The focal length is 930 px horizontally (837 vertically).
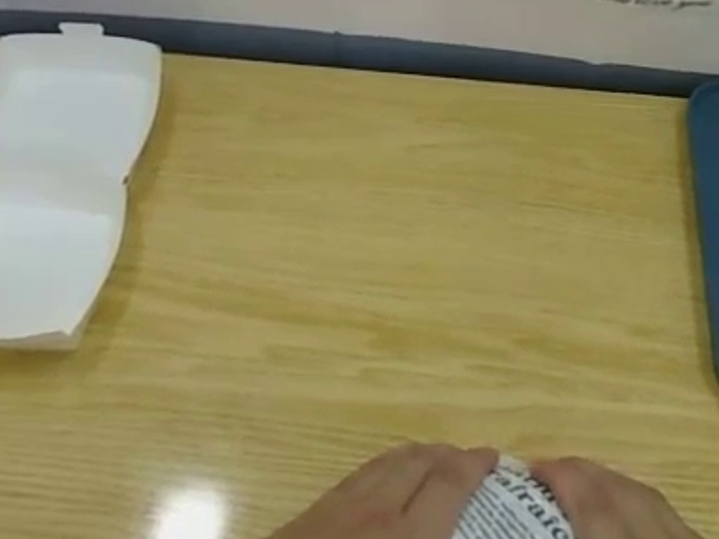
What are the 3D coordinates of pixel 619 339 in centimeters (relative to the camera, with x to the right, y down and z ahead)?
(14.5, 4.2, 53.6)

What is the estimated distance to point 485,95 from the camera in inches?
24.95

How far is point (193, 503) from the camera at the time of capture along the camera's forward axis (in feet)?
1.572

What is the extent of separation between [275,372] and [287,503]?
0.247ft

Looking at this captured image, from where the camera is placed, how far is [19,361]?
514 mm

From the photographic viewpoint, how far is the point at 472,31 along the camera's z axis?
24.37 inches

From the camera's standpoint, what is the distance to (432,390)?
0.517 metres

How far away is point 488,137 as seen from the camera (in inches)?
24.14

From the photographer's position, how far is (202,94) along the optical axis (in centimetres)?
62.2

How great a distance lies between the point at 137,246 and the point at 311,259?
105mm

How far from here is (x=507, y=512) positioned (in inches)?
17.09

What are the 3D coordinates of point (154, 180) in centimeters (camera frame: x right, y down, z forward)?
(-13.1, -6.3, 58.6)

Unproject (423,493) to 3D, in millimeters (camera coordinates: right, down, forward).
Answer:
(28, 108, 431)

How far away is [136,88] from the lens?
578mm
